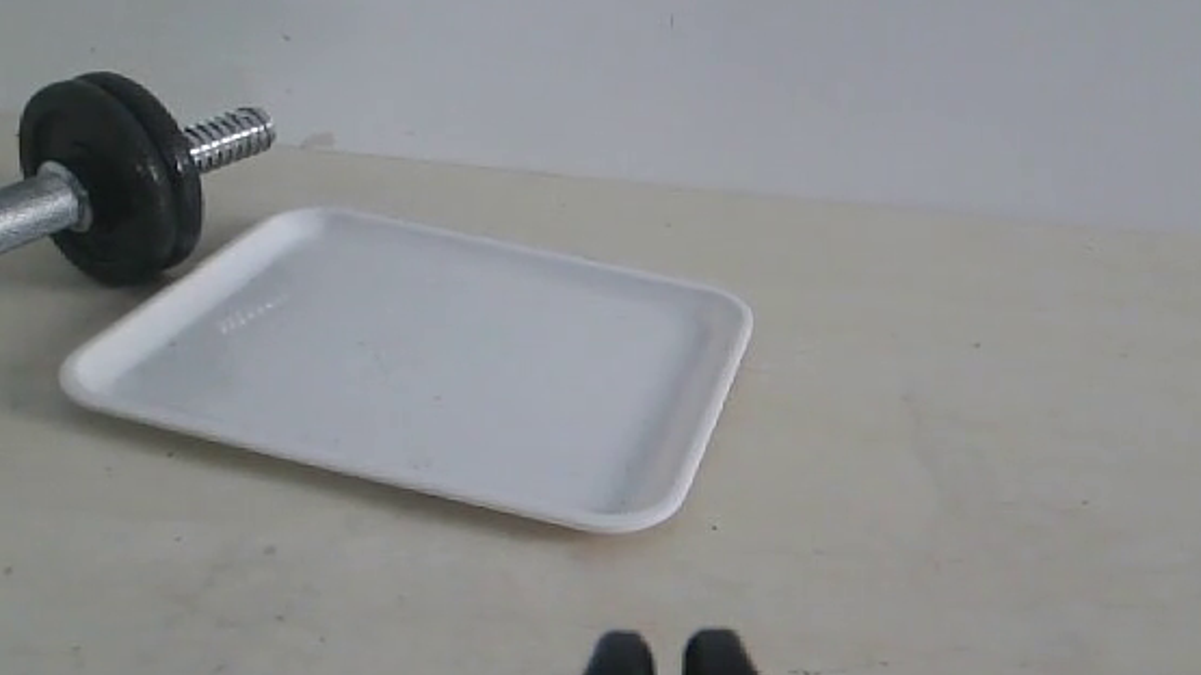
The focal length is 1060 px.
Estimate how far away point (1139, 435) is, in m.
0.487
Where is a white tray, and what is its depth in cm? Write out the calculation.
Location: (542, 386)
Opposite edges: (153, 300), (715, 423)
Apparent span = √((715 - 153)² + (423 - 300)²) = 575 px
Physical span ≈ 26.2 cm
Depth = focal length × physical span / apparent span = 1060 × 26.2 / 575 = 48.3 cm
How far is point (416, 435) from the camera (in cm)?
43.5
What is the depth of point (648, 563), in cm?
38.7
